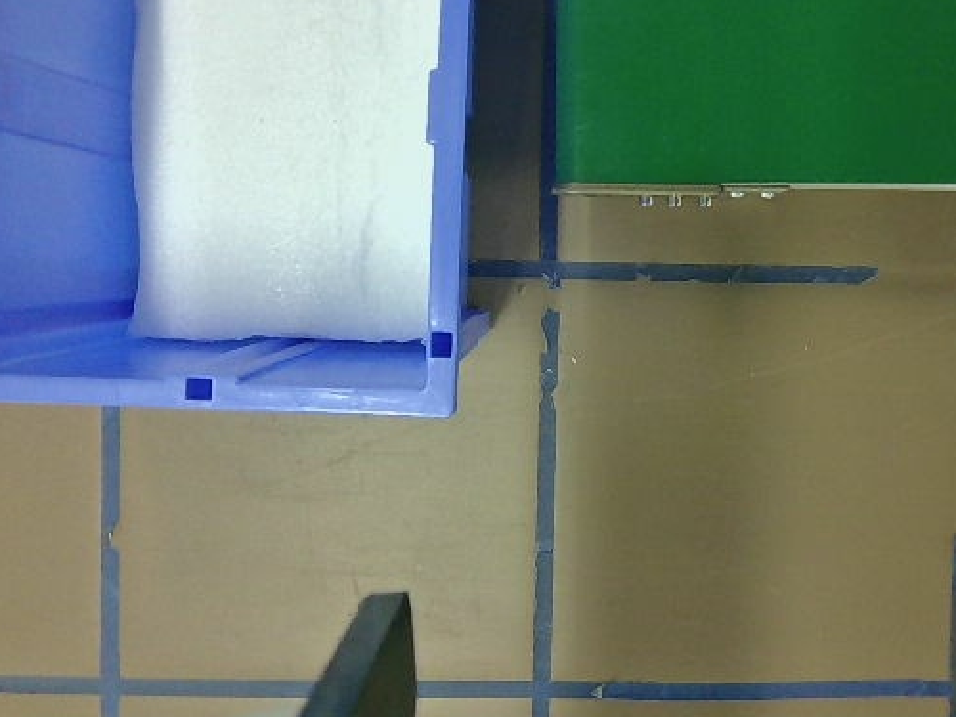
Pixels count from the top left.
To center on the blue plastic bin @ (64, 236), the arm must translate left.
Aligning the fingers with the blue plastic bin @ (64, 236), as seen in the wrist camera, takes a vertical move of 5.5 centimeters up.
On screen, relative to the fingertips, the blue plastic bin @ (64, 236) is higher.
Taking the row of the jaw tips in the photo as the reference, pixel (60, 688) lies below it.
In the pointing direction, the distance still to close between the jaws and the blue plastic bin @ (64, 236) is 24.7 centimeters.
